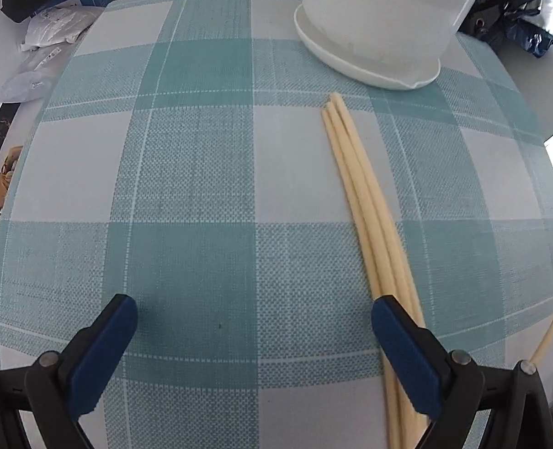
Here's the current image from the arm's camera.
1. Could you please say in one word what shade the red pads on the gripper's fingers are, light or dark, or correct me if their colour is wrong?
Blue
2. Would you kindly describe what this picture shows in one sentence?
A gripper with blue-padded fingers is positioned over a teal and white checked cloth, with a few thin wooden sticks lying by its right finger and a white pot-like object on a saucer at the top.
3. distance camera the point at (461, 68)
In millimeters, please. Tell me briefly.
190 mm.
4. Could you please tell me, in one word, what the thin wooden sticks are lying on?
Tablecloth
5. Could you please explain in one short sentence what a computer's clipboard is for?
It temporarily holds copied or cut data so that it can be pasted elsewhere.
